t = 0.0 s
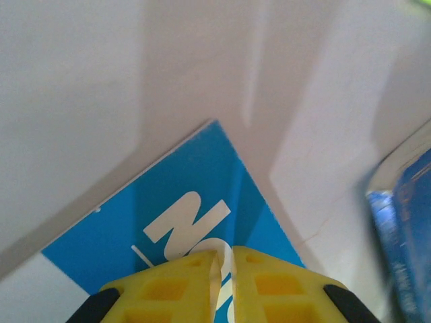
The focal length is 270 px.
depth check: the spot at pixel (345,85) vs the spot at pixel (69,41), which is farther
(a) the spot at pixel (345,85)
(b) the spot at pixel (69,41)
a
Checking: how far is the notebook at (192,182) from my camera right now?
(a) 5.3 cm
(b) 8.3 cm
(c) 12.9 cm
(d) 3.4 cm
b
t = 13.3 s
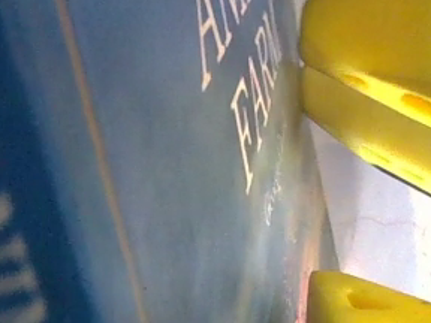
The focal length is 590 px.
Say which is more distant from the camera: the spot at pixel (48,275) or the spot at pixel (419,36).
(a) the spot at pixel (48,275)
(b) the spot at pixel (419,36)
b
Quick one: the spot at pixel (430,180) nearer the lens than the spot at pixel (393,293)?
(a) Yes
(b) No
b
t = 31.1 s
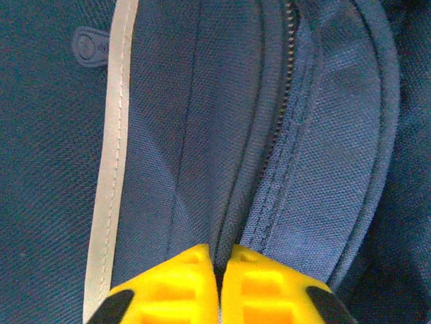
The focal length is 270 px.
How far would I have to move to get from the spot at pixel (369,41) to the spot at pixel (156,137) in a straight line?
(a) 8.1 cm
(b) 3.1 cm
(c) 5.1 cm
a
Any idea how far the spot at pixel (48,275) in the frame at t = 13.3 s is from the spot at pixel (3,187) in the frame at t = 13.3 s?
0.8 cm.
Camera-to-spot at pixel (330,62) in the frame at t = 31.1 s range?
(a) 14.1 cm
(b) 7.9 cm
b
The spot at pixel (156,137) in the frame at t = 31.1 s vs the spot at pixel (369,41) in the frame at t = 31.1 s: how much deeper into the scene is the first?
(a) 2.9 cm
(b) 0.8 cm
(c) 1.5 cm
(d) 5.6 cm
a
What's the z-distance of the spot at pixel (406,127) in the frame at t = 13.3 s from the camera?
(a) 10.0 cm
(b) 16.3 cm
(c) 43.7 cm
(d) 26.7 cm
b
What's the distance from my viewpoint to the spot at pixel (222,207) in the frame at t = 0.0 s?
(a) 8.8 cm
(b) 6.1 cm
a
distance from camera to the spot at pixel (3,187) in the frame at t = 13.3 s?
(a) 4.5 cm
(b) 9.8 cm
a
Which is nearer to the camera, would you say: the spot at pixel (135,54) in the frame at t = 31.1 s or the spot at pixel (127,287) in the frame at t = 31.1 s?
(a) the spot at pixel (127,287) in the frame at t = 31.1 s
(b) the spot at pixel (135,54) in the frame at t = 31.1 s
a
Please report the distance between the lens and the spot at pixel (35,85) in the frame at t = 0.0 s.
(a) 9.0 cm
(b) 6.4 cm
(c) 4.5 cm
b
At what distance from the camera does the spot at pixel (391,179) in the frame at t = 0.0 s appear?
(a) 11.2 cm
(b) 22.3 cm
a
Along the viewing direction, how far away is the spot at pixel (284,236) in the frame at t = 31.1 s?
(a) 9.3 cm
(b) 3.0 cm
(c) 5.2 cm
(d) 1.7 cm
a
